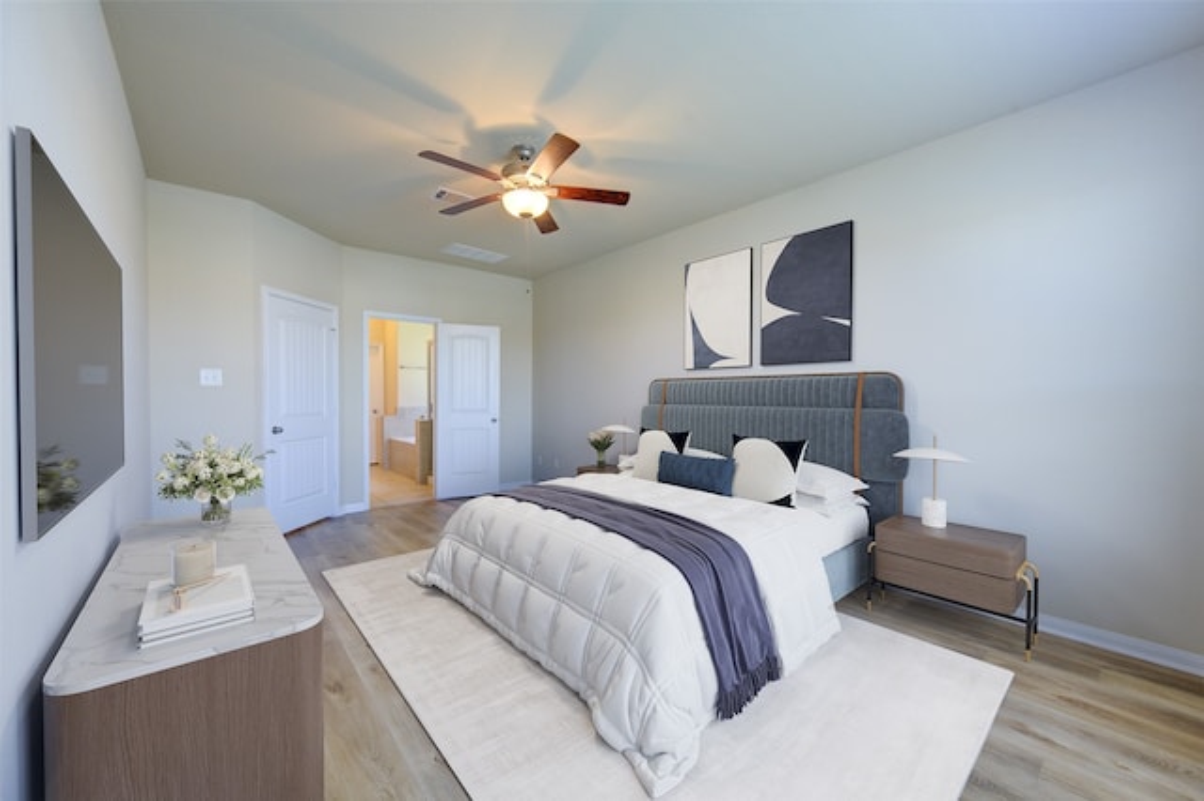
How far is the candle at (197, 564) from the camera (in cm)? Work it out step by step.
Endpoints: (194, 541), (194, 585)
Physical size ≈ 12.6 cm
Apparent size = 585 − 541 = 44 px
Focal length ≈ 470 px
Depth = focal length × physical size ÷ apparent size = 470 × 12.6 ÷ 44 = 134.6 cm
